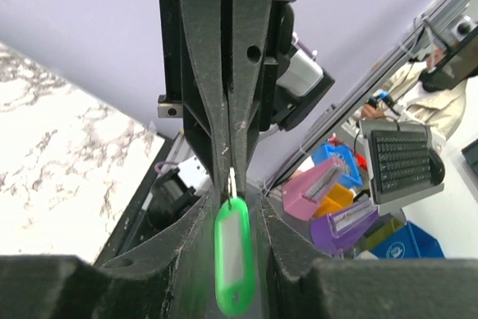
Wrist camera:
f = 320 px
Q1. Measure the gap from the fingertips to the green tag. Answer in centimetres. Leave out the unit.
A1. 2.4

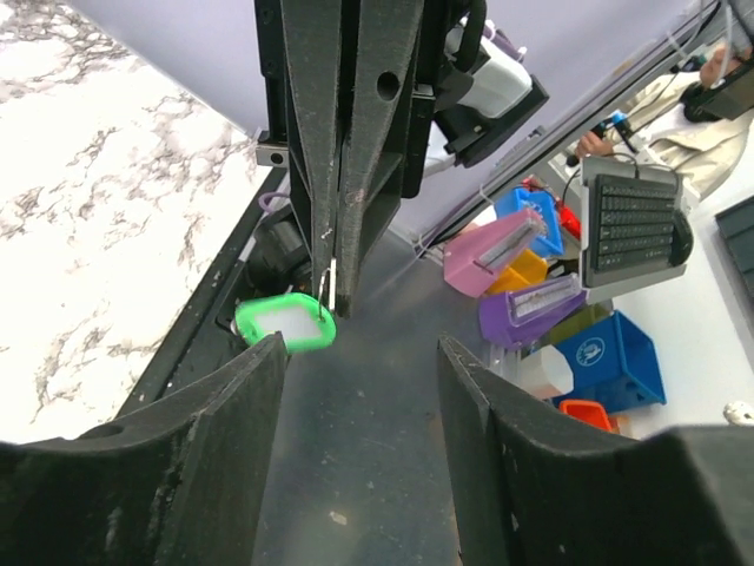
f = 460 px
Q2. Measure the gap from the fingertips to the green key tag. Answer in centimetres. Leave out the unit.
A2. 2.6

